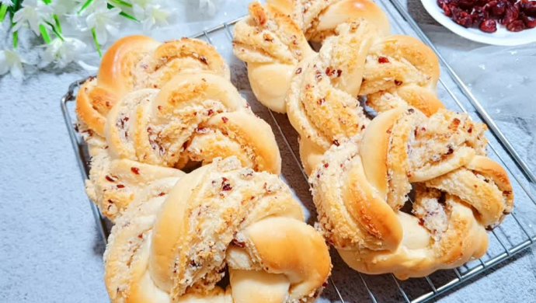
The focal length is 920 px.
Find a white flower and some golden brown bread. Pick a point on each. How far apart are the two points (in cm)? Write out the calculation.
White flower: pixel (62, 52), depth ~ 57.3 cm
Golden brown bread: pixel (386, 187), depth ~ 46.4 cm
Offset in the image plane ~ 20.4 cm
Depth offset = 57.3 - 46.4 = 10.9 cm
Straight-line distance = sqrt(offset in the image plane**2 + depth offset**2) = sqrt(20.4**2 + 10.9**2) = 23.1 cm
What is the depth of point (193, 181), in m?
0.443
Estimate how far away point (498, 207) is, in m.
0.473
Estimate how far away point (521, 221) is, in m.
0.533
